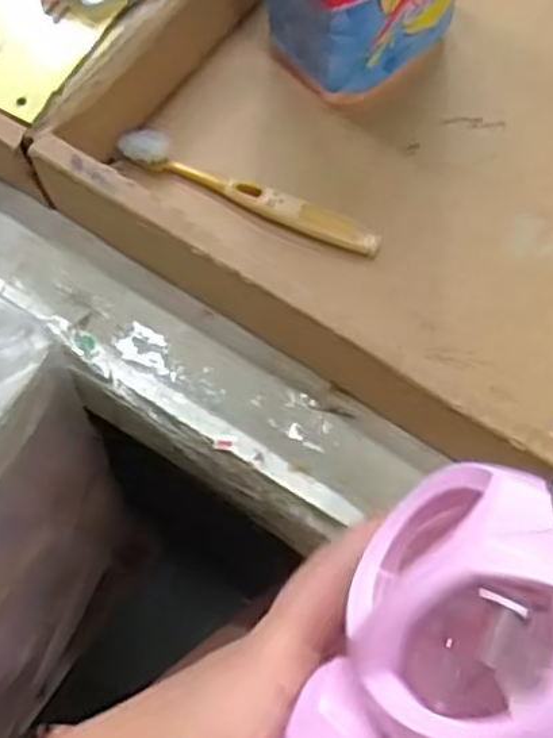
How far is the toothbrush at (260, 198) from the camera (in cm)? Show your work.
Edges: (121, 137), (378, 247)
Real size across the line of sight ≈ 13.8 cm
Size in the image = √((378 − 121)² + (247 − 137)²) = 280 px
Focal length ≈ 870 px
Depth = focal length × real size / size in the image = 870 × 13.8 / 280 = 42.9 cm
